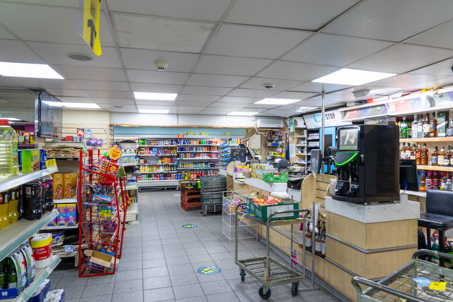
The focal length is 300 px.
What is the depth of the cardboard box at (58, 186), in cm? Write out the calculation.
Opposite edges: (58, 173), (58, 199)
True size ~ 32.4 cm
Size in the image = 199 - 173 = 26 px
Distance = focal length * true size / size in the image = 300 * 32.4 / 26 = 373.8 cm
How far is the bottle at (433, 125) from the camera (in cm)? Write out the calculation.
Opposite edges: (433, 112), (433, 137)
True size ~ 30.7 cm
Size in the image = 137 - 112 = 25 px
Distance = focal length * true size / size in the image = 300 * 30.7 / 25 = 368.4 cm
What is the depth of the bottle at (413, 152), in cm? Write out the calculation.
Opposite edges: (414, 144), (412, 159)
True size ~ 21.8 cm
Size in the image = sqrt((414 - 412)**2 + (159 - 144)**2) = 15 px
Distance = focal length * true size / size in the image = 300 * 21.8 / 15 = 436.0 cm
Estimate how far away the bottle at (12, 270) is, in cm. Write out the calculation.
Opposite edges: (10, 257), (11, 288)
True size ~ 17.7 cm
Size in the image = sqrt((11 - 10)**2 + (288 - 257)**2) = 31 px
Distance = focal length * true size / size in the image = 300 * 17.7 / 31 = 171.3 cm
